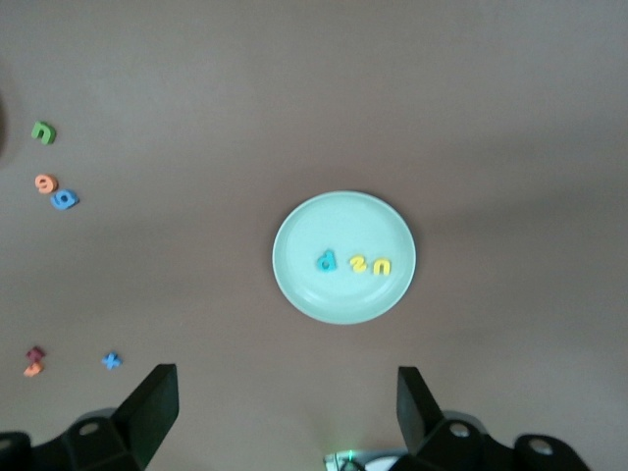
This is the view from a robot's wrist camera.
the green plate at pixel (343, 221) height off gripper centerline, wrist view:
39 millimetres up.
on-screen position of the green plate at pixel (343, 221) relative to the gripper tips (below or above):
Above.
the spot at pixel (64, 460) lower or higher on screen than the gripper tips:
Lower.
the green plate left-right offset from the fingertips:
53 millimetres to the right.
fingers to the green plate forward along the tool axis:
373 millimetres.
